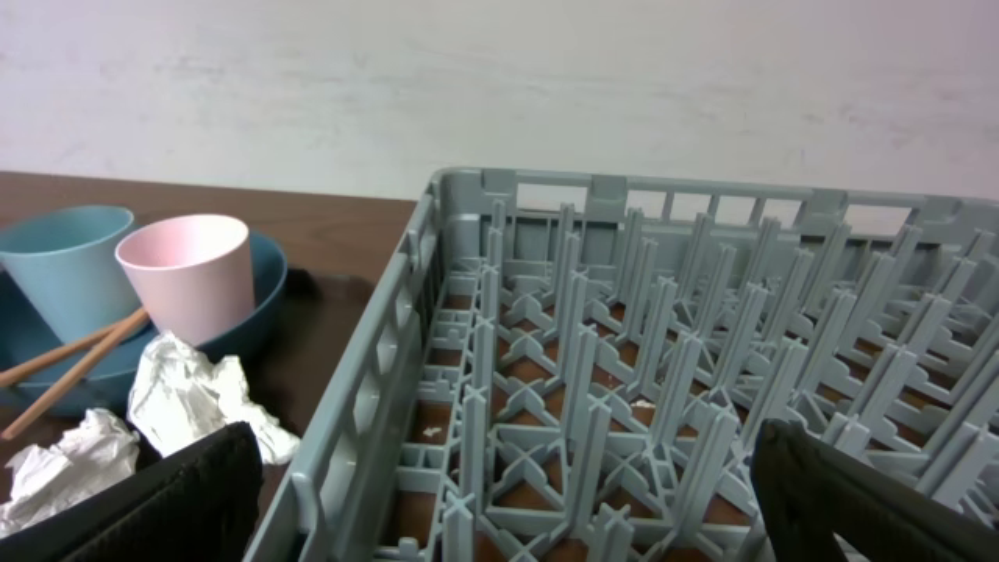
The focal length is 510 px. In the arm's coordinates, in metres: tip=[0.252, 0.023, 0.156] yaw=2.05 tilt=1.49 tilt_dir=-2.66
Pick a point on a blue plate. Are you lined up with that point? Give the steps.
Blue plate: at (28, 337)
Spot straight below the gripper: below the picture
Offset right in the picture ~ -0.328 m
Offset up in the picture ~ 0.219 m
Picture right, in the arm's axes = (cos(yaw), sin(yaw)) = (cos(2.05), sin(2.05)) = (-0.461, 0.887)
Picture up, in the arm's axes = (-sin(yaw), cos(yaw)) = (-0.887, -0.461)
Move = offset right * picture right + offset up * picture up = -0.328 * (-0.461, 0.887) + 0.219 * (-0.887, -0.461) = (-0.043, -0.392) m
Target = tip + move = (0.252, 0.023) + (-0.043, -0.392) = (0.209, -0.369) m
Length of the move = sqrt((-0.043)**2 + (-0.392)**2) = 0.394 m
Lined up (within 0.02 m)? 0.394 >= 0.02, so no
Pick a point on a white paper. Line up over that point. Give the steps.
White paper: at (189, 398)
Spot straight below the gripper: below the picture
Offset right in the picture ~ -0.165 m
Offset up in the picture ~ 0.139 m
Picture right, in the arm's axes = (cos(yaw), sin(yaw)) = (cos(2.05), sin(2.05)) = (-0.461, 0.887)
Picture up, in the arm's axes = (-sin(yaw), cos(yaw)) = (-0.887, -0.461)
Move = offset right * picture right + offset up * picture up = -0.165 * (-0.461, 0.887) + 0.139 * (-0.887, -0.461) = (-0.047, -0.210) m
Target = tip + move = (0.252, 0.023) + (-0.047, -0.210) = (0.205, -0.187) m
Length of the move = sqrt((-0.047)**2 + (-0.210)**2) = 0.215 m
Already lined up (within 0.02 m)? 0.215 >= 0.02, so no
